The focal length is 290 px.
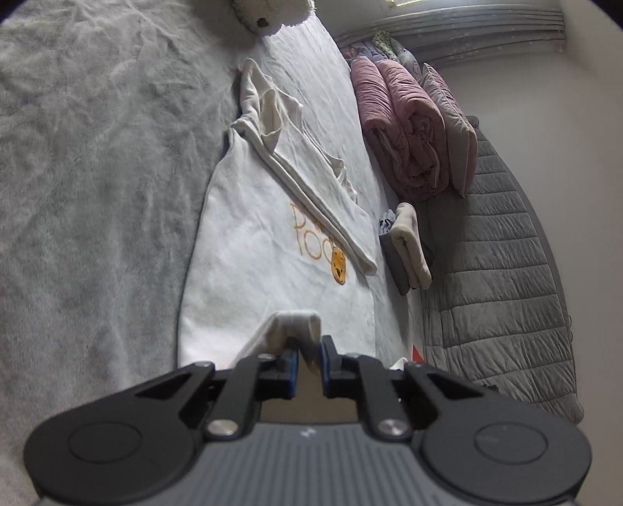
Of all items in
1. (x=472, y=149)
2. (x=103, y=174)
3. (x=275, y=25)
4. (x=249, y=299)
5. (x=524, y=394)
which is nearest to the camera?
(x=103, y=174)

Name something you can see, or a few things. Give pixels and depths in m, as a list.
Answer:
- grey quilted cover (498, 273): 0.981 m
- rolled pink quilt (405, 129): 0.940 m
- grey fleece blanket (78, 195): 0.102 m
- white shirt (253, 253): 0.220 m

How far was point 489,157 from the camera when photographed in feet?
4.143

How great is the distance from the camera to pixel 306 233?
12.45 inches

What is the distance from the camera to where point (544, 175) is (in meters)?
1.094

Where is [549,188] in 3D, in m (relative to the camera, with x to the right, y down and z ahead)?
(1.244, -0.437, 1.057)

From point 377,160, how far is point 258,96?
0.852 meters

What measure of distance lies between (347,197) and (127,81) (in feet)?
1.229

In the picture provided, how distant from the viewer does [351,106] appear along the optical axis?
0.870 m

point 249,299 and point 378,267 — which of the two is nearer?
point 249,299

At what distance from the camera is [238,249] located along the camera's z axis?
20.7 cm

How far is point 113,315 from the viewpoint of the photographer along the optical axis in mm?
113

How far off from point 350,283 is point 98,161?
13.39 inches

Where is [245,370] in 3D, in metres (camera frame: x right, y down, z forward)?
(-0.020, 0.031, 0.090)

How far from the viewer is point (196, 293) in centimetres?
16.4

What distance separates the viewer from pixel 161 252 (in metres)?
0.148

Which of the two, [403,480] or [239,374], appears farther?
[239,374]

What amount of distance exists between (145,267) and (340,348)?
25.4cm
